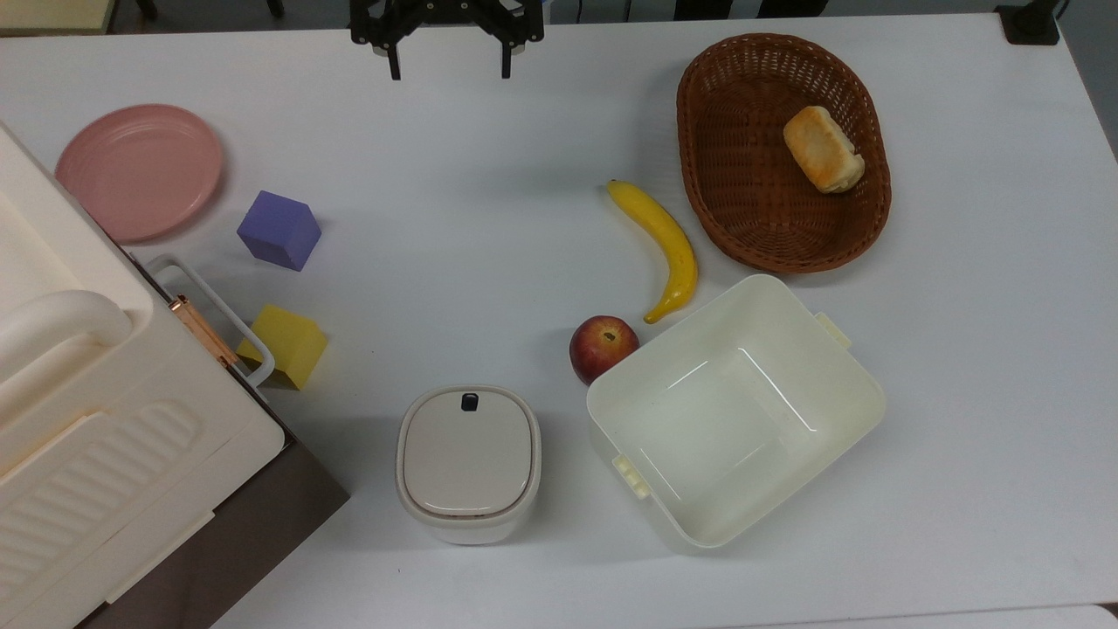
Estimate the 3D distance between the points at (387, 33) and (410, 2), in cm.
3.7
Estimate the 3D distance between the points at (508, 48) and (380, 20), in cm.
10.3
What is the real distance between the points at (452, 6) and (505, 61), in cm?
7.3
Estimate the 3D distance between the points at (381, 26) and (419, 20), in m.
0.042
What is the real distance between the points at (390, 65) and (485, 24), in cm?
9.2
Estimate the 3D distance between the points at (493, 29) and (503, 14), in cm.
2.8
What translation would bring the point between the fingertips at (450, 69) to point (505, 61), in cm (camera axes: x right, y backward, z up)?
4.8, 1.7, 0.1
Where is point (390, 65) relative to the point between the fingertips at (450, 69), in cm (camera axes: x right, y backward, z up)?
-4.5, 2.6, -0.5
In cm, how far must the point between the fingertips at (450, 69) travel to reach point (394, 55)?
5.3
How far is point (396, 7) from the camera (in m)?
0.601
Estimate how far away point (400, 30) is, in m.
0.596
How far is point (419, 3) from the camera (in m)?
0.575
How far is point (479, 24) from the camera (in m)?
0.597
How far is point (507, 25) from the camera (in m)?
0.628
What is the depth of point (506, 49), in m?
0.633
